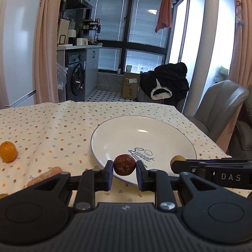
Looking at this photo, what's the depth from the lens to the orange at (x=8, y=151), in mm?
Roughly 205 mm from the viewpoint.
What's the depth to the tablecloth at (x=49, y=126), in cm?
The depth is 31.7 cm.
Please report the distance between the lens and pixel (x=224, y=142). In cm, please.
About 108.0 cm.
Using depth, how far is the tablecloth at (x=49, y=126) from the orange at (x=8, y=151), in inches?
Roughly 5.1 in in a straight line.
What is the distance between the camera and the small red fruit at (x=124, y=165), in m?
Looks like 0.137 m.
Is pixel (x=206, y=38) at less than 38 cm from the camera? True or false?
false
